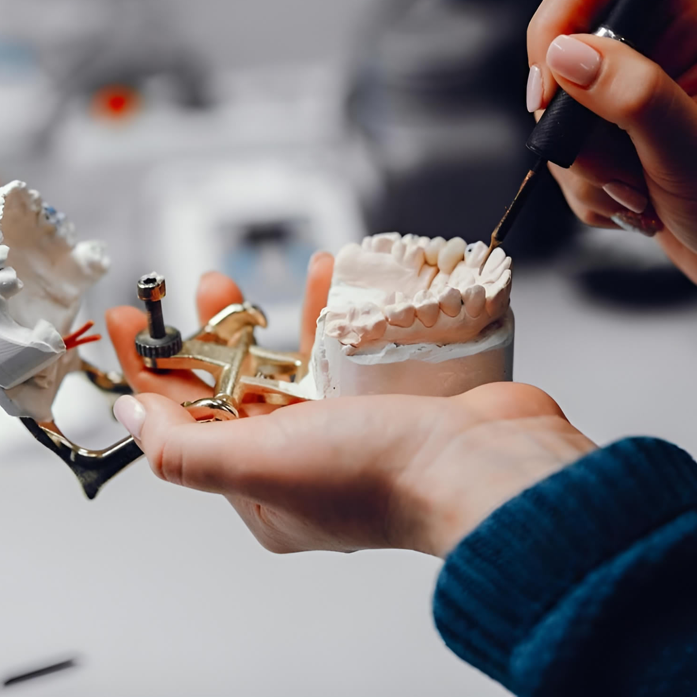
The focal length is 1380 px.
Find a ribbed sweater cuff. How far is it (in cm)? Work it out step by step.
Pixel: (558, 542)
Edges: (439, 630), (683, 451)
Size in pixels = sqrt((683 - 439)^2 + (630 - 451)^2) = 303 px
True size ≈ 8.8 cm
Distance = focal length * true size / size in pixels = 1380 * 8.8 / 303 = 40.1 cm
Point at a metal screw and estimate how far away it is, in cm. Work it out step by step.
Pixel: (153, 303)
Edges: (149, 274), (157, 338)
Size in pixels = sqrt((157 - 149)^2 + (338 - 274)^2) = 64 px
True size ≈ 2.4 cm
Distance = focal length * true size / size in pixels = 1380 * 2.4 / 64 = 51.8 cm
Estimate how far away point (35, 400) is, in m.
0.50
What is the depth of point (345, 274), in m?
0.52
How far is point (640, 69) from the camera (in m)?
0.48
